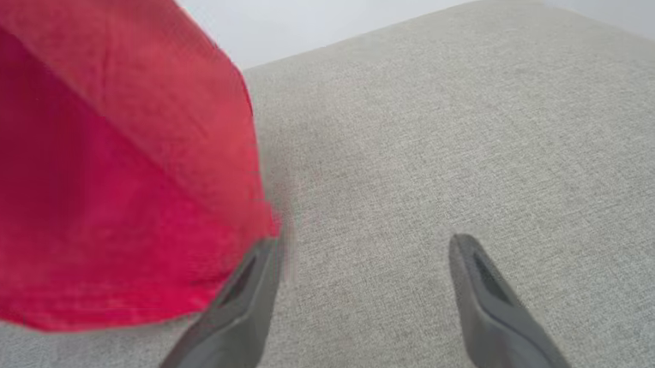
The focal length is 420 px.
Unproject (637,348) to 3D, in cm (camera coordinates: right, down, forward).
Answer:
(12.0, 6.3, 14.0)

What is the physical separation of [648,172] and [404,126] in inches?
5.68

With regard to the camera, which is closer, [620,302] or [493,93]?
[620,302]

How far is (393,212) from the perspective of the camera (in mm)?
220

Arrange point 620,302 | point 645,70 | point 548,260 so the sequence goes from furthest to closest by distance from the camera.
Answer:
point 645,70 → point 548,260 → point 620,302

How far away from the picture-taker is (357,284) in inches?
7.59

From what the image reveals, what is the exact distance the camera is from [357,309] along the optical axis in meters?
0.184

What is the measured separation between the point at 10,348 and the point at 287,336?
14.6cm

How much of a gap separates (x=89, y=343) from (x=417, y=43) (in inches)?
13.69

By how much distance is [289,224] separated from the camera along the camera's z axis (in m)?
0.234

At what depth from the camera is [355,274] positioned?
0.197m

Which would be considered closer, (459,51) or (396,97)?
(396,97)

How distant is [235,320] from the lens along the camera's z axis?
0.273ft

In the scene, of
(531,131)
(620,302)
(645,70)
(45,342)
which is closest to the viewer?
(620,302)

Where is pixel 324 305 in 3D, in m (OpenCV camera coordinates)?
(-0.001, 0.056, 0.189)

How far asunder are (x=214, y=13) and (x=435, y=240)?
21.16 inches

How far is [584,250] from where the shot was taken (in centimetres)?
17.5

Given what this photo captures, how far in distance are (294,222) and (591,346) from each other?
155 millimetres

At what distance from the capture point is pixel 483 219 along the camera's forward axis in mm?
202

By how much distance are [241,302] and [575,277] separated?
5.89 inches

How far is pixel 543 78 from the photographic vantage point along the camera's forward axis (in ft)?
0.960

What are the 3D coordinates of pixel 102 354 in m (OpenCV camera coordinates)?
(-0.106, 0.081, 0.201)

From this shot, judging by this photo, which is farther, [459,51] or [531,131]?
[459,51]
